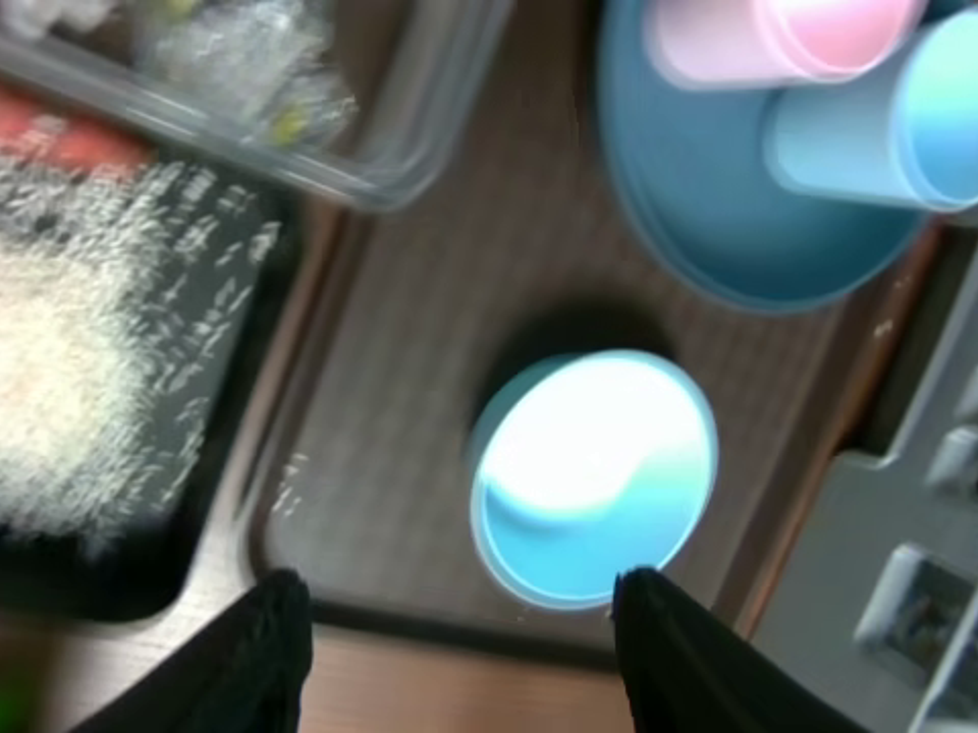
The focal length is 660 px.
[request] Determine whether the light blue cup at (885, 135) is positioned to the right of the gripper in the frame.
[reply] yes
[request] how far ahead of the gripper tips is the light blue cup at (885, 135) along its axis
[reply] 8.0 inches
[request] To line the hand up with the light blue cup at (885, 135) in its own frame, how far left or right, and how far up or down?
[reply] right: 6.7 inches and up: 1.6 inches
